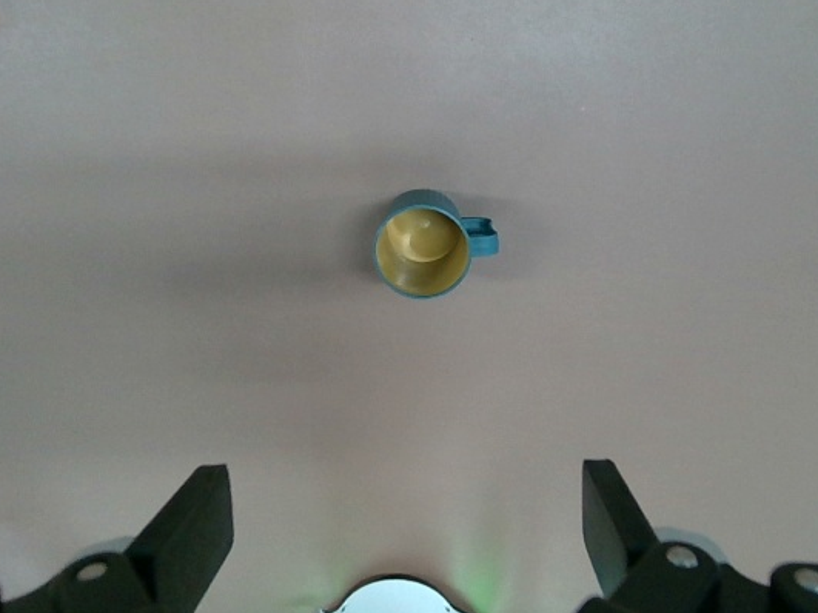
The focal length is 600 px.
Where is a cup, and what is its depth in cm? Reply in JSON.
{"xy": [424, 248], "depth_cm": 58.1}
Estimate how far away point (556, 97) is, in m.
0.551
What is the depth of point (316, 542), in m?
0.691
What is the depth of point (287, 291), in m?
0.604
